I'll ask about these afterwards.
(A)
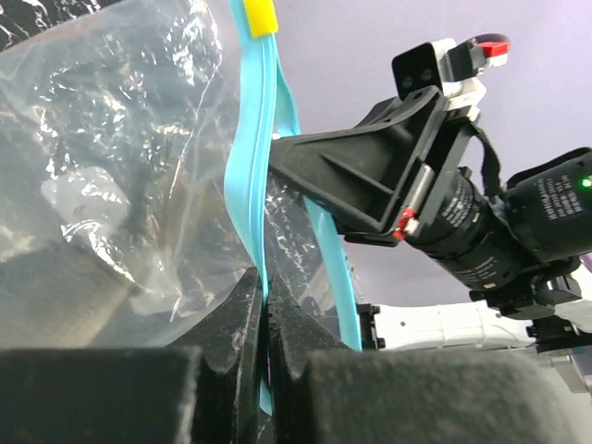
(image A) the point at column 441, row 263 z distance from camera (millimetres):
297
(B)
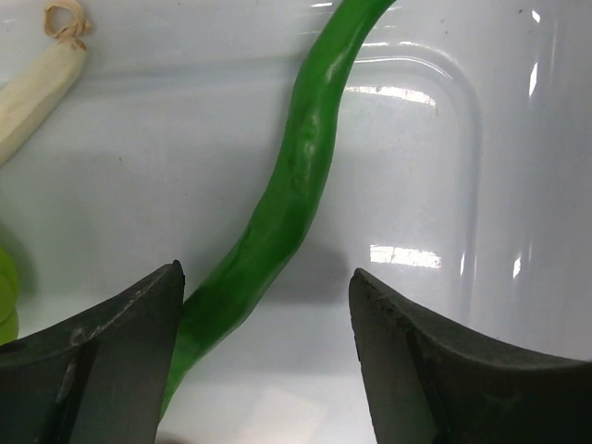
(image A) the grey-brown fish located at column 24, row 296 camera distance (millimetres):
344
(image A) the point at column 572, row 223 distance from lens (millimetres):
241
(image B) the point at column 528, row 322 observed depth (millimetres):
165
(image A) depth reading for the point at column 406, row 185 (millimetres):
237
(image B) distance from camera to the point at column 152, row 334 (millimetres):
113
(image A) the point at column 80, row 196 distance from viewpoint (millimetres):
389
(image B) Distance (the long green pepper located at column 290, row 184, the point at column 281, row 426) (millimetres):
119
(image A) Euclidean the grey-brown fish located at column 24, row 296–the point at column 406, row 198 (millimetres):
338
